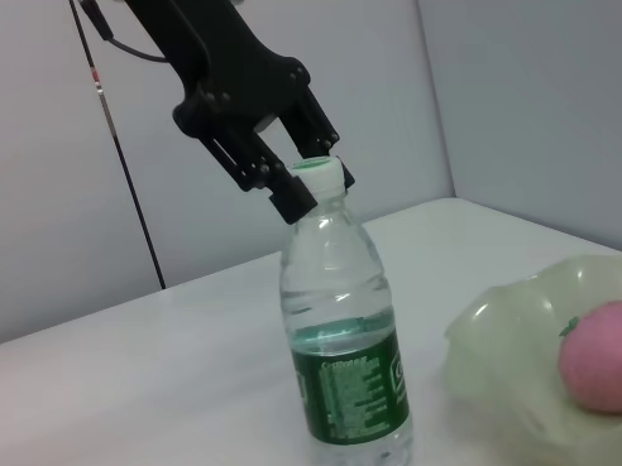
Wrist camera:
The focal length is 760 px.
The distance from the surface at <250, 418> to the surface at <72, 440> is 133 mm.
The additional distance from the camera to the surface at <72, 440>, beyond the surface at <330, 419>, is 143 mm.
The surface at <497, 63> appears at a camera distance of 744 mm.
